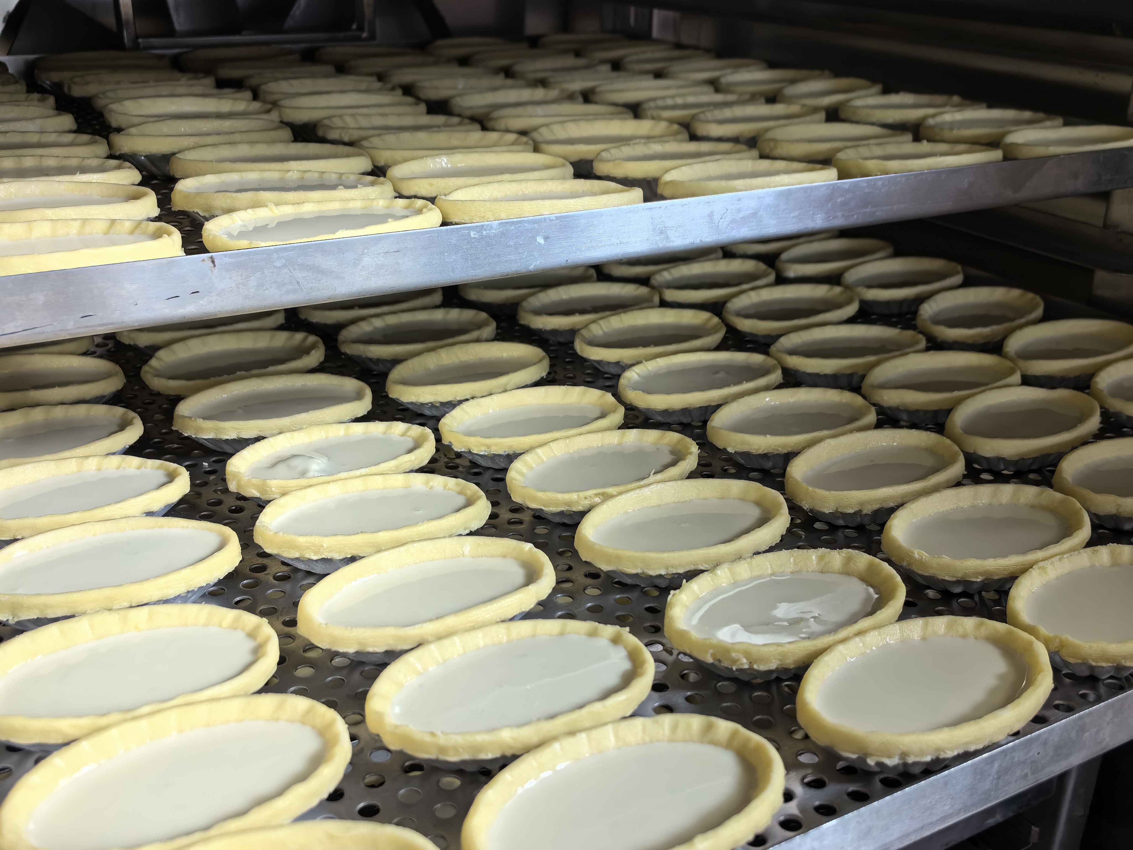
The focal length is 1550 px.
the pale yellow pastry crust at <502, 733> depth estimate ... 48.2 cm.
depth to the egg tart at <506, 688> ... 51.7 cm.
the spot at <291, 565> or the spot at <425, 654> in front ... The spot at <425, 654>.
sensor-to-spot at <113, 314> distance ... 50.7 cm.
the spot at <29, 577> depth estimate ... 57.5 cm.
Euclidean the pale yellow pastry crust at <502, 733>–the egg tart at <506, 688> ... 3.6 cm.
